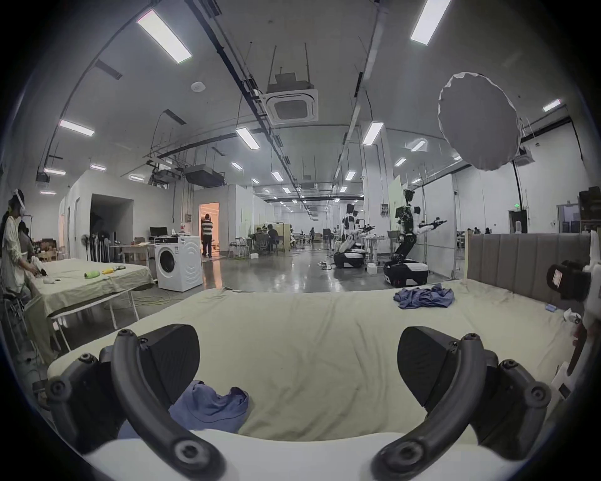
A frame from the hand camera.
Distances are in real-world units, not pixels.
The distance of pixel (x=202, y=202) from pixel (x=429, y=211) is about 8438mm.
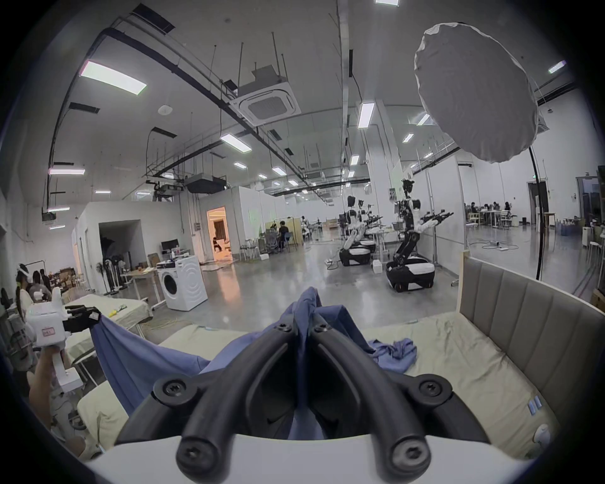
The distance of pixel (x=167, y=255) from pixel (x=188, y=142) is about 4808mm.
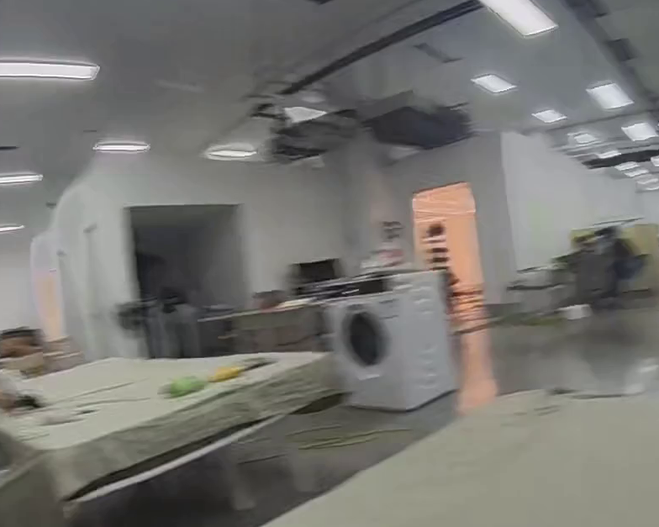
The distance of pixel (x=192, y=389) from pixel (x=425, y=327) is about 1825mm.
